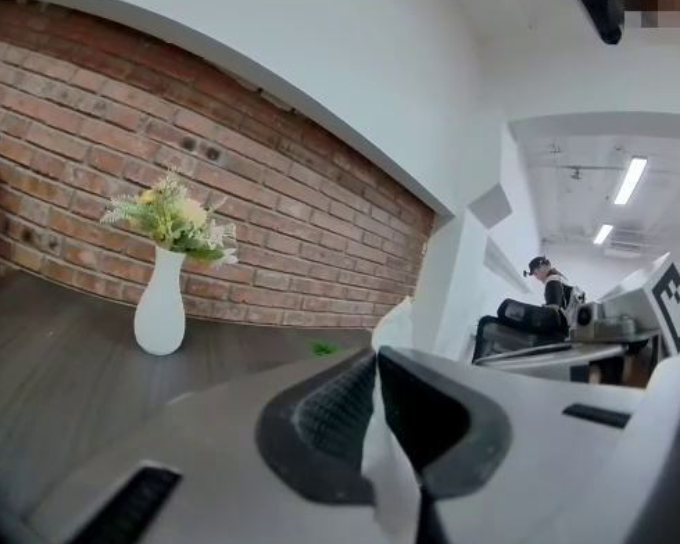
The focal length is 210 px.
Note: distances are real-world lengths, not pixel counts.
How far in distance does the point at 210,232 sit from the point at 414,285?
3.260ft

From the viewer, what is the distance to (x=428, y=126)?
737 millimetres

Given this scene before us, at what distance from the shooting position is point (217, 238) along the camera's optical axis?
0.40m

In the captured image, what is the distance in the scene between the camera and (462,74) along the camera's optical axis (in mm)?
819

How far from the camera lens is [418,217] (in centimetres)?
101.8

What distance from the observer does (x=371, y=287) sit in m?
0.92

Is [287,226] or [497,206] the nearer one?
[287,226]

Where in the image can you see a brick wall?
[93, 142]

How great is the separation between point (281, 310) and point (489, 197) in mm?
1136

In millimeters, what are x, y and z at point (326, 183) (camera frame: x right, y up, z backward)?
(-52, 307, -696)

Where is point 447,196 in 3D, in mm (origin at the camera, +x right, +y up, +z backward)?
(534, 377, -913)

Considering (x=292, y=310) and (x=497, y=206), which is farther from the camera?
(x=497, y=206)

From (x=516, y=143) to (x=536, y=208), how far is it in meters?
3.11

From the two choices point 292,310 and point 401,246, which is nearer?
point 292,310

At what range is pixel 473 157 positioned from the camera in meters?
0.91

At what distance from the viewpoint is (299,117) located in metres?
0.58

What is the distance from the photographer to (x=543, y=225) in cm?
339.2

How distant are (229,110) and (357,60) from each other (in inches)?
17.18
